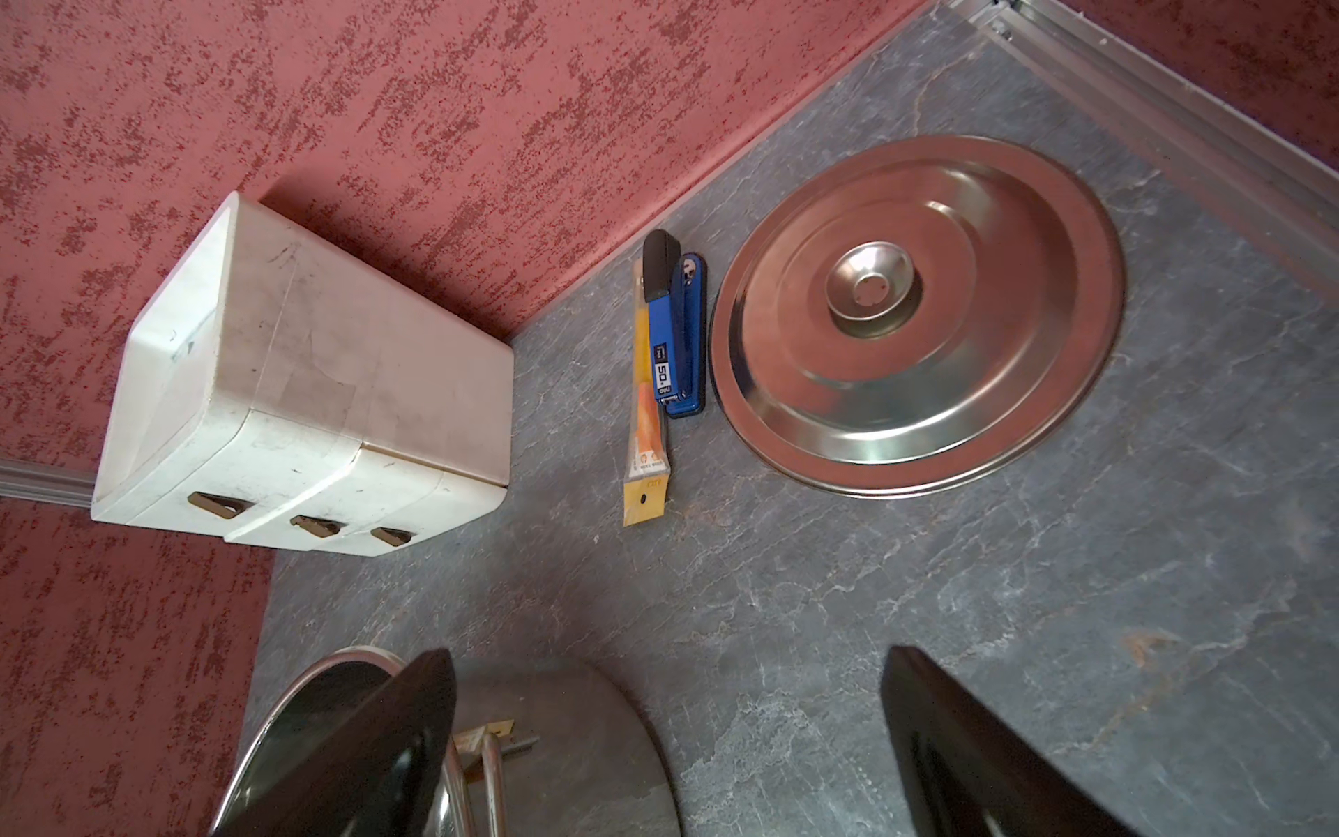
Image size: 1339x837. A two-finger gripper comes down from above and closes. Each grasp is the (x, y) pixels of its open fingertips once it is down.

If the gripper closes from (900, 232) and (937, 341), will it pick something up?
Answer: No

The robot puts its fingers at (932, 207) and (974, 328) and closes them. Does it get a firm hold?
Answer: No

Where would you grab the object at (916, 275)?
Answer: [[813, 309], [938, 268]]

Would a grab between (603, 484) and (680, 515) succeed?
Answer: No

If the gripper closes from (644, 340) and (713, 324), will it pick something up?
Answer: Yes

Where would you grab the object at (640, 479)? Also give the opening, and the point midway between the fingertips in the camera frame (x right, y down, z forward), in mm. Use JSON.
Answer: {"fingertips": [[627, 381], [708, 391]], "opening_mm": 89, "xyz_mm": [3, -19, 410]}

